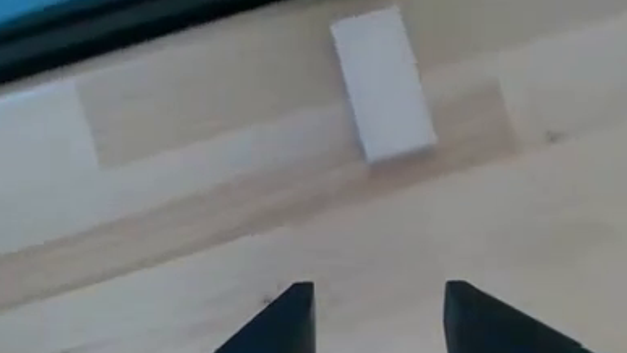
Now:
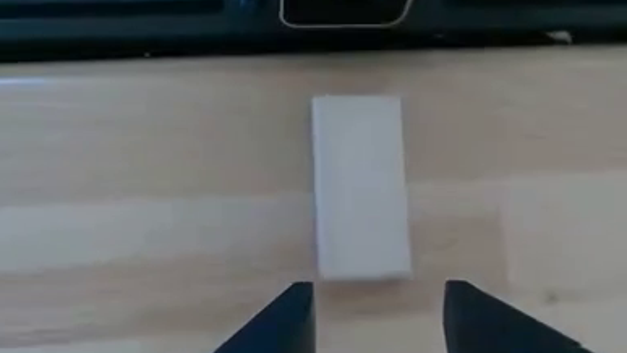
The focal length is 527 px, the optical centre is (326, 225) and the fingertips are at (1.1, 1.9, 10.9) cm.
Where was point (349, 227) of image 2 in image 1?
[382, 118]
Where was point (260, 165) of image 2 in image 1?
[302, 88]
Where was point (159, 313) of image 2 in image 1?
[251, 218]
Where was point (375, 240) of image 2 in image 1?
[402, 126]
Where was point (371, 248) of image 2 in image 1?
[401, 133]
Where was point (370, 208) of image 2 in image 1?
[394, 99]
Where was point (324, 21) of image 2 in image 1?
out of view
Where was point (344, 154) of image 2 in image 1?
[366, 63]
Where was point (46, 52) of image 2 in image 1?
[117, 41]
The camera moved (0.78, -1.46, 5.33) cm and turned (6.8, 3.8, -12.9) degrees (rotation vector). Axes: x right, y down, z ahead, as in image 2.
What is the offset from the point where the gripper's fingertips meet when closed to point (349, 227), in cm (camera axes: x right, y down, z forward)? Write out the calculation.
Same point in image 1: (382, 118)
Lens distortion: small
With the camera's turn undone = (382, 118) rotated by (-6.8, -3.8, 12.9) degrees = (362, 193)
Disparity in y = 193 - 227 = -34 px
Pixels from centre = 193 - 225 = -32 px
Depth = (focal length * move down - pixels from centre * move ahead) / disparity = (527 * (-1.46) - (-32) * 5.33) / (-34) = (-769.42 - (-170.56)) / (-34) = -598.86 / (-34) = 17.6 cm
Right of the camera = (x - centre x) * depth / focal length = (349 - 326) * 17.6 / 527 = 0.8 cm
Down from the camera = (y - centre y) * depth / focal length = (227 - 225) * 17.6 / 527 = 0.1 cm
From the fingertips = (right, down, depth) - fingertips = (0.8, 0.1, 17.6) - (1.1, 1.9, 10.9) = (-0.3, -1.8, 6.7) cm
Would closing now pinch that exact spot? no
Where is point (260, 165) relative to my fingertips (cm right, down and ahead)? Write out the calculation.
Same point in image 1: (302, 88)
Lens distortion: small
With the camera's turn undone = (302, 88) rotated by (-6.8, -3.8, 12.9) degrees = (292, 147)
Disparity in x = 292 - 260 = 32 px
Pixels from centre = 292 - 326 = -34 px
Depth = (focal length * move right - pixels from centre * move ahead) / disparity = (527 * 0.78 - (-34) * 5.33) / 32 = (411.06 - (-181.22)) / 32 = 592.28 / 32 = 18.5 cm
Right of the camera = (x - centre x) * depth / focal length = (260 - 326) * 18.5 / 527 = -2.3 cm
Down from the camera = (y - centre y) * depth / focal length = (165 - 225) * 18.5 / 527 = -2.1 cm
From the fingertips = (right, down, depth) - fingertips = (-2.3, -2.1, 18.5) - (1.1, 1.9, 10.9) = (-3.4, -4.0, 7.6) cm
Would closing now pinch that exact spot? no
